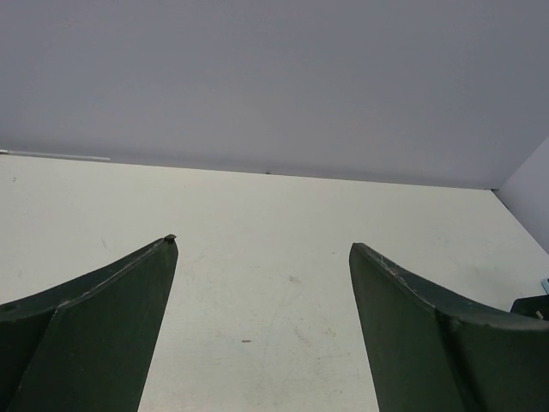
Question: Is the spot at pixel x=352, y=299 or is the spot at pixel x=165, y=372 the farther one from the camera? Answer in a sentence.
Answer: That would be the spot at pixel x=352, y=299.

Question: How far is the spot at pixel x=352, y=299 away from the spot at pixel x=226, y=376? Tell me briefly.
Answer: About 0.231 m, straight-line.

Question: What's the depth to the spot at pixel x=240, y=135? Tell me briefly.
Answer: Estimated at 0.672 m.

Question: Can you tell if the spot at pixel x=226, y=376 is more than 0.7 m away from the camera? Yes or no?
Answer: No

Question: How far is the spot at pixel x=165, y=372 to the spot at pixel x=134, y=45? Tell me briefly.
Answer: roughly 0.475 m

